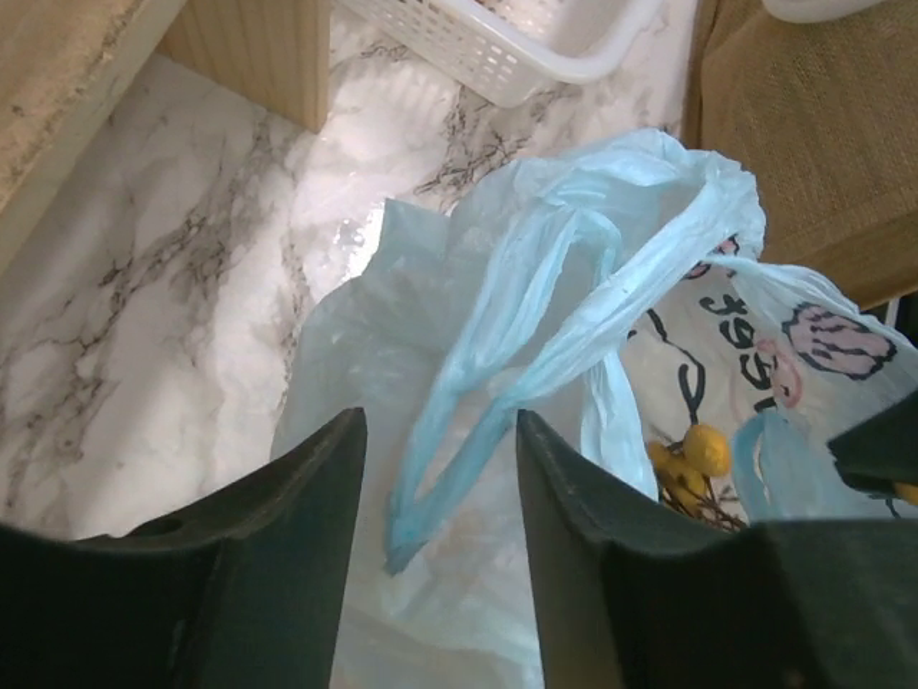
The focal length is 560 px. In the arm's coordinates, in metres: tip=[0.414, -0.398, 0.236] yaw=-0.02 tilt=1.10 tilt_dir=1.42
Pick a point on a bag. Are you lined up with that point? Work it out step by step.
Bag: pixel (600, 251)
Going straight down, the gripper lands at: (437, 422)
Gap right in the picture ≈ 0.055 m
Gap up in the picture ≈ 0.057 m
Picture right, in the arm's axes = (cos(yaw), sin(yaw)) = (cos(-0.02), sin(-0.02)) = (1.000, -0.020)
Picture up, in the arm's axes = (-sin(yaw), cos(yaw)) = (0.020, 1.000)
Move = gap right · picture right + gap up · picture up = 0.055 · (1.000, -0.020) + 0.057 · (0.020, 1.000) = (0.056, 0.056) m
Goal = tip + move = (0.414, -0.398) + (0.056, 0.056) = (0.470, -0.342) m
Length of the move = √(0.056² + 0.056²) = 0.079 m
Lined up (within 0.02 m)? 0.079 ≥ 0.02, so no
